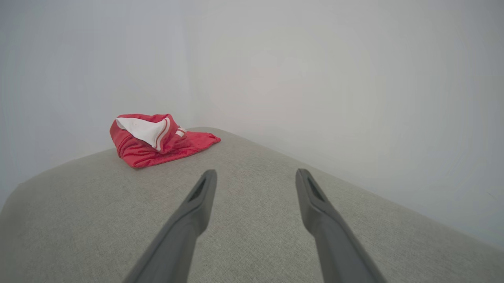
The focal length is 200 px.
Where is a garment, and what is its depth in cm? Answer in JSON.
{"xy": [152, 142], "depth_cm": 37.4}
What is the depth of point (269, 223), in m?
0.275
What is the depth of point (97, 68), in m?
0.664
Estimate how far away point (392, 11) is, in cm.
37.1
